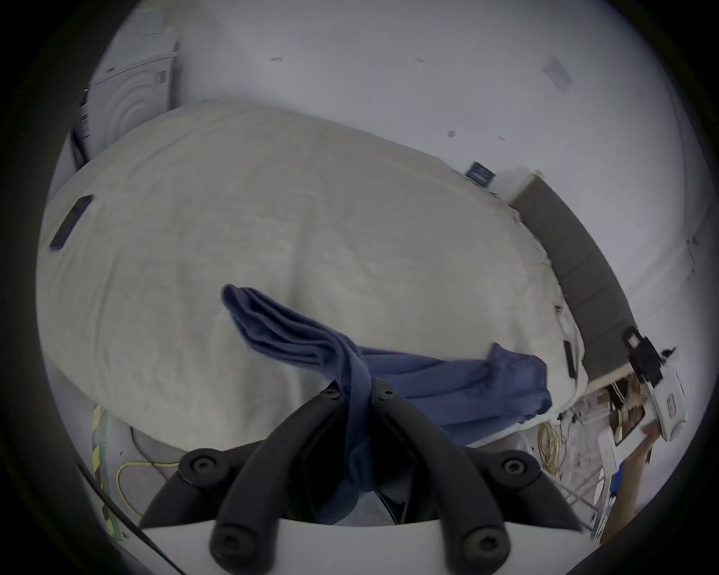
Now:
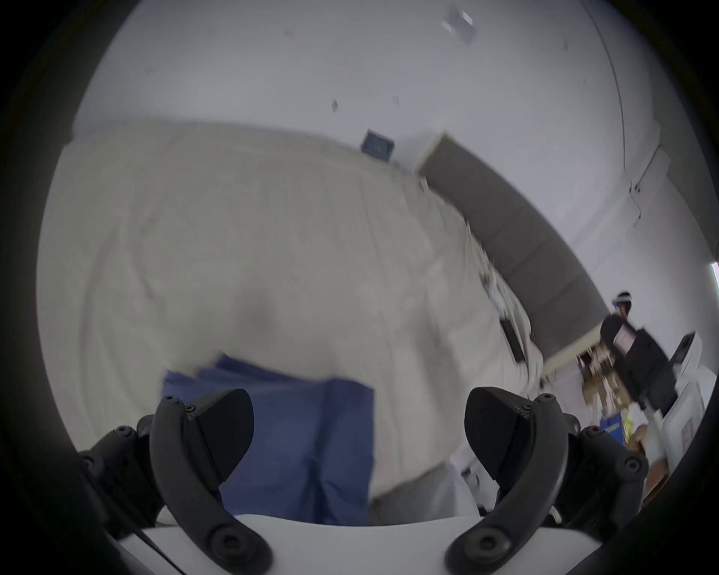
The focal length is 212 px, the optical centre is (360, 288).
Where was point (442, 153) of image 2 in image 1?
[532, 193]
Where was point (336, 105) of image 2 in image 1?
[452, 135]
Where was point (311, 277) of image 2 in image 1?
[470, 285]
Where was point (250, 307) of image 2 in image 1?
[444, 298]
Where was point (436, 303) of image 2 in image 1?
[529, 318]
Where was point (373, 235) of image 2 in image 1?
[495, 261]
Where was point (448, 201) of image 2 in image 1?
[534, 236]
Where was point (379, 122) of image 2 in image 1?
[484, 156]
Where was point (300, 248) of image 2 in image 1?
[460, 262]
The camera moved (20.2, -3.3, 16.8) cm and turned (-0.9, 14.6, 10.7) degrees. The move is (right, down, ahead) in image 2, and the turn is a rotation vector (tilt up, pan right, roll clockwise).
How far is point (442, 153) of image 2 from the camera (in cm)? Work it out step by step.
Same point in image 1: (532, 193)
Lens distortion: too large to triangulate
Depth ≈ 91.7 cm
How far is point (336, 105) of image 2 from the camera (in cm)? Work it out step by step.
Same point in image 1: (452, 135)
Lens distortion: too large to triangulate
Depth ≈ 75.7 cm
